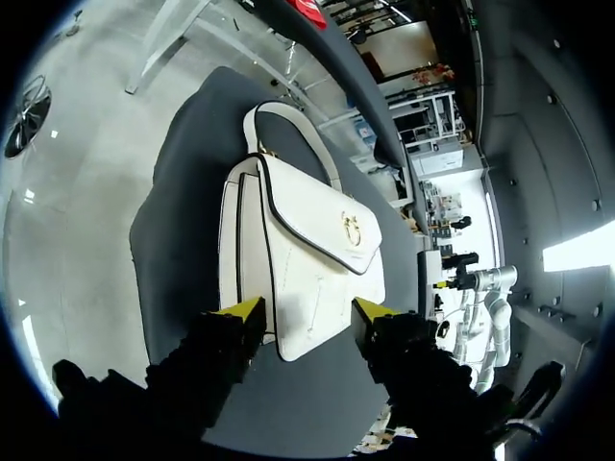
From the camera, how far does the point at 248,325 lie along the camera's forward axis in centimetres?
7.9

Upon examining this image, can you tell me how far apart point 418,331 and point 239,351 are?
74 millimetres

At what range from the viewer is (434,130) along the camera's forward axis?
125.34 inches

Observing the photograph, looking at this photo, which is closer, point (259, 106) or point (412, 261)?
point (259, 106)

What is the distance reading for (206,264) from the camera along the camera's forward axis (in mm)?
133

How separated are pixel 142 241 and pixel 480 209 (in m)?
6.388

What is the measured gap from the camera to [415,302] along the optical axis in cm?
88.1

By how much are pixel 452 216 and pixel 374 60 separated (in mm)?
4403

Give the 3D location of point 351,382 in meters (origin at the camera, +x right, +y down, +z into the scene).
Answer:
(0.076, 0.265, 0.271)

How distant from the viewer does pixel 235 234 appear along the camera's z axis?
0.135 metres

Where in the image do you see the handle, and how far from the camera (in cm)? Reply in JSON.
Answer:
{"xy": [274, 106], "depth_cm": 20.6}

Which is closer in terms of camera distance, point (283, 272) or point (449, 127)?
point (283, 272)

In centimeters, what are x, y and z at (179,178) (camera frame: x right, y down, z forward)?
(-9.2, -3.7, 12.3)

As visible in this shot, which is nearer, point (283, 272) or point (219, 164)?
point (283, 272)

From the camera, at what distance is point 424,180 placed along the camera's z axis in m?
4.621

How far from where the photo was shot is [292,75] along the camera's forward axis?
1.612 metres

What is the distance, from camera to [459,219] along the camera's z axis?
14.391 feet

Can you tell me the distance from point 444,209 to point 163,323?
235.28 inches
